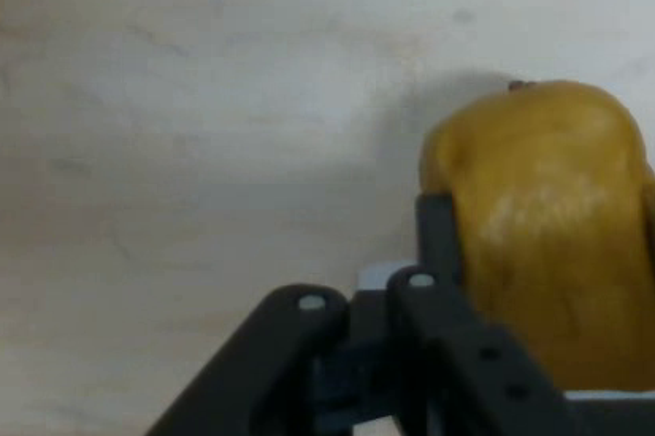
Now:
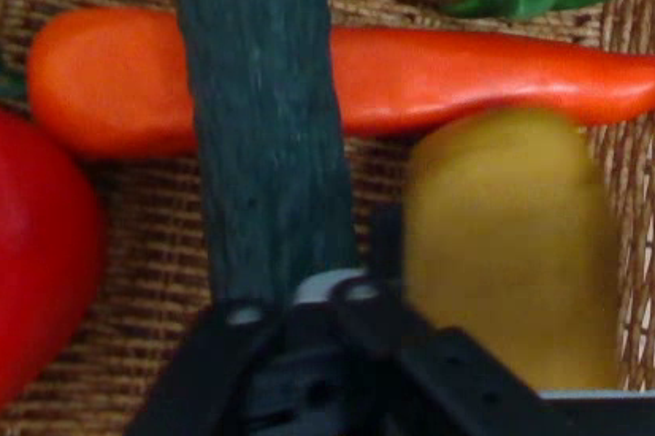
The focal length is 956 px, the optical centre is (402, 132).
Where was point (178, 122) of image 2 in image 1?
out of view
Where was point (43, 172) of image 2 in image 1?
out of view
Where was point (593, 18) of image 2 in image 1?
out of view
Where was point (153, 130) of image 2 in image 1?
out of view
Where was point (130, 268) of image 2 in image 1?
out of view
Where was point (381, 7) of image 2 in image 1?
out of view
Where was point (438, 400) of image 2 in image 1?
on the gripper
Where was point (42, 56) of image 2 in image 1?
out of view
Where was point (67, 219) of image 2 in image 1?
out of view
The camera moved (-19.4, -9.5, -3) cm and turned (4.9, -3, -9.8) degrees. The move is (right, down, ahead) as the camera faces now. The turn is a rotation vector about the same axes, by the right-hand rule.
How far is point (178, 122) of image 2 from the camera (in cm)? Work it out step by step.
In image 1: out of view, so can't triangulate
Depth by eye ≈ 24.8 cm
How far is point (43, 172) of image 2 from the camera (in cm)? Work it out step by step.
In image 1: out of view, so can't triangulate
Depth by eye ≈ 23.2 cm
